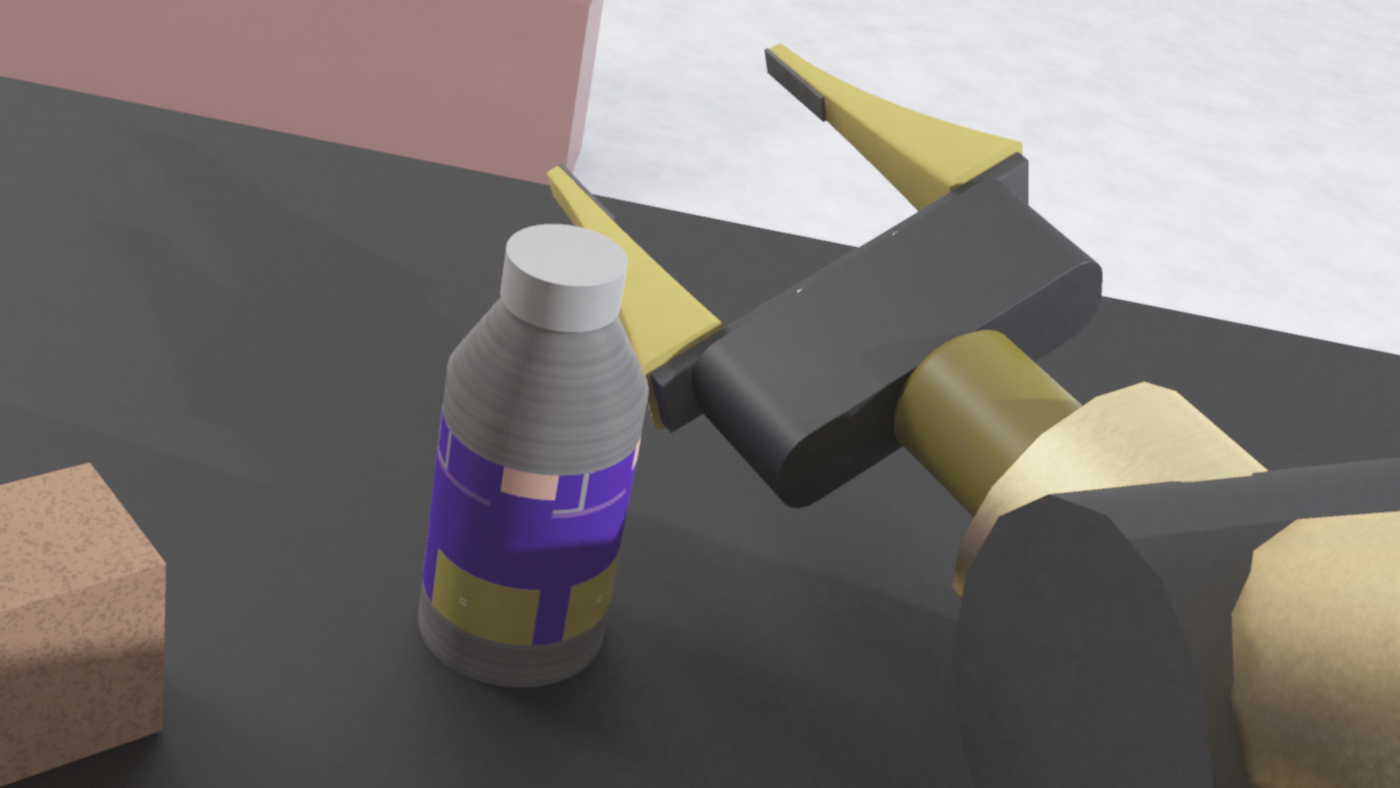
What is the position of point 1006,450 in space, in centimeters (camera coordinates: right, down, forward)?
(7.9, 1.5, 48.5)

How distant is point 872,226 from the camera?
221.7 cm

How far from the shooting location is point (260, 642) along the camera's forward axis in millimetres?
500

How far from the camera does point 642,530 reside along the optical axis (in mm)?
569

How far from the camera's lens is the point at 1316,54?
2.99 meters

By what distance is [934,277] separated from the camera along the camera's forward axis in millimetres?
529

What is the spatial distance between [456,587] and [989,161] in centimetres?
20.3

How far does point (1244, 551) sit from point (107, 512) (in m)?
0.26

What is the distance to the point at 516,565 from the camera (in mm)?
479

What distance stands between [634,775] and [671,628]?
0.06 m

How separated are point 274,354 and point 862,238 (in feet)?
5.30

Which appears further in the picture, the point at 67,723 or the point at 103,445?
the point at 103,445

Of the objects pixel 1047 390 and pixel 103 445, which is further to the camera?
pixel 103 445

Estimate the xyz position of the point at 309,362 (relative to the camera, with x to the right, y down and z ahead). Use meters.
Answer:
(-0.128, -0.010, 0.614)

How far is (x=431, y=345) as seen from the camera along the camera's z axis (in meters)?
0.64

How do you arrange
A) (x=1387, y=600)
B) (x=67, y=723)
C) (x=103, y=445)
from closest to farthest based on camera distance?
1. (x=1387, y=600)
2. (x=67, y=723)
3. (x=103, y=445)

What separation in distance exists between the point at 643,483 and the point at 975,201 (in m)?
0.14

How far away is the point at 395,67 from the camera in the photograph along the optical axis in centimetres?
204.2

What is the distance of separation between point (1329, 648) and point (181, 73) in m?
1.89

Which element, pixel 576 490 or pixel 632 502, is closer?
pixel 576 490

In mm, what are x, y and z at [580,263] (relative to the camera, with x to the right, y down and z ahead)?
(-29, -32, 457)

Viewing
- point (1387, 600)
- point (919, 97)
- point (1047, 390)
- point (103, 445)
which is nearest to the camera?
point (1387, 600)

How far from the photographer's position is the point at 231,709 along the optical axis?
0.48 meters
